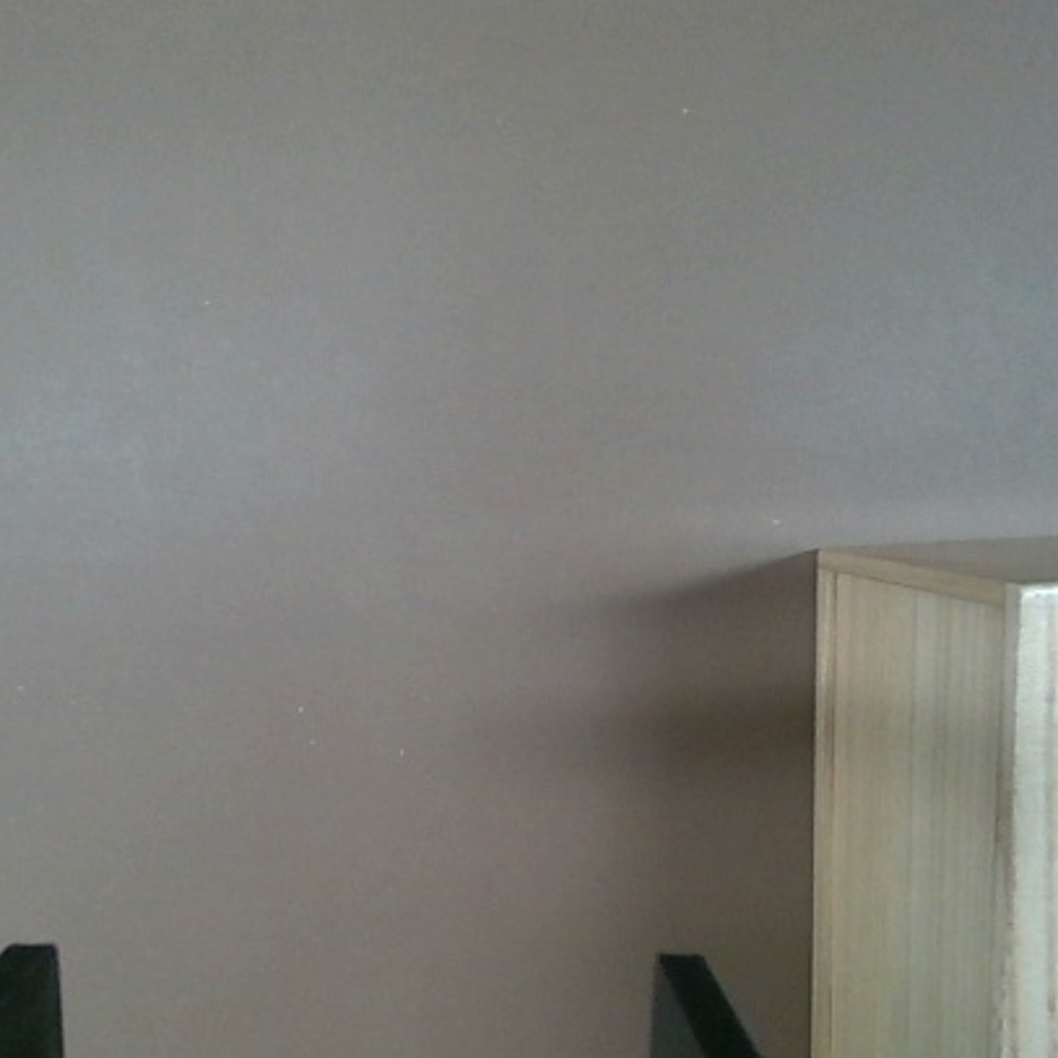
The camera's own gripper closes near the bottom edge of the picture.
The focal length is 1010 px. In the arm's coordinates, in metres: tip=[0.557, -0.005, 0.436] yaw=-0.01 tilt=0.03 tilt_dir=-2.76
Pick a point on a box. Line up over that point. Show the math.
Box: at (1038, 882)
Spot straight below the gripper: (427, 660)
Error right in the picture ≈ 0.247 m
Error up in the picture ≈ -0.065 m
Picture right, in the arm's axes = (cos(yaw), sin(yaw)) = (cos(-0.01), sin(-0.01)) = (1.000, -0.010)
Picture up, in the arm's axes = (-sin(yaw), cos(yaw)) = (0.010, 1.000)
Move = error right * picture right + error up * picture up = 0.247 * (1.000, -0.010) + (-0.065) * (0.010, 1.000) = (0.246, -0.067) m
Target = tip + move = (0.557, -0.005) + (0.246, -0.067) = (0.803, -0.072) m
Distance to move = sqrt(0.246^2 + (-0.067)^2) = 0.255 m
Already lined up (within 0.02 m)? 0.255 >= 0.02, so no
